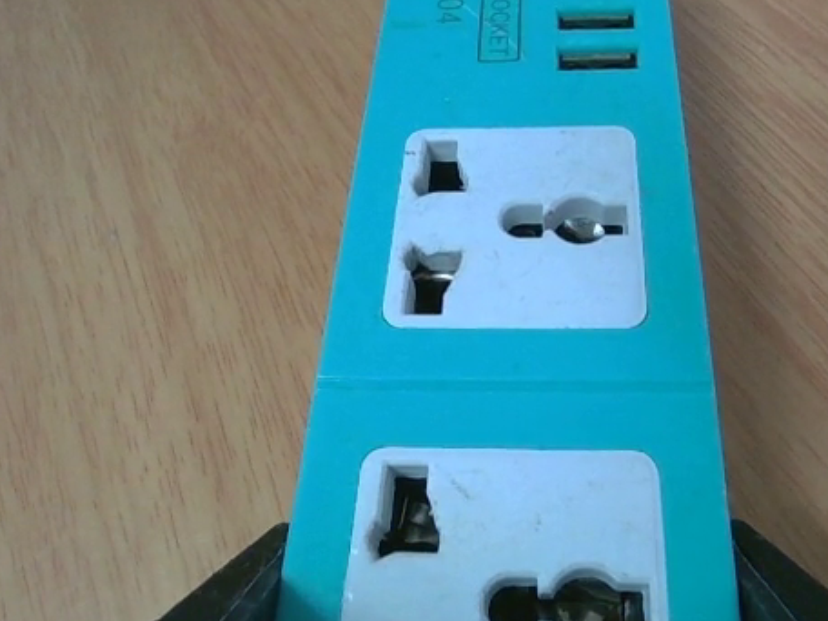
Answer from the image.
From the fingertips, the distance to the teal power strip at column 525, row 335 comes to 3 centimetres.
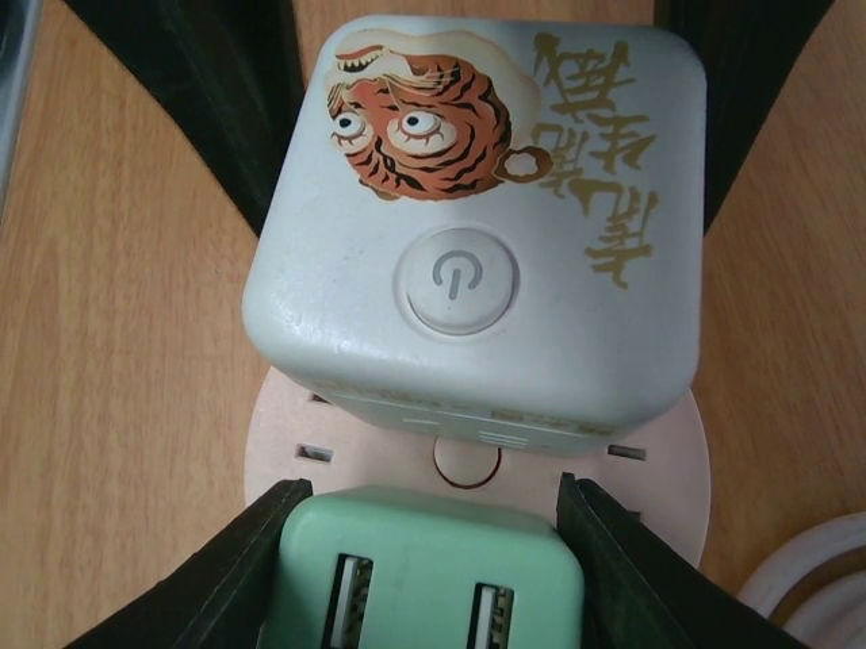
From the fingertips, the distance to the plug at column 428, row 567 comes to 3 centimetres.
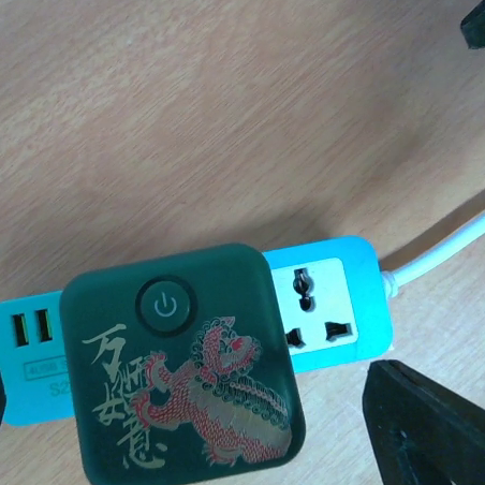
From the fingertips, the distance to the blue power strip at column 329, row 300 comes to 9 centimetres.
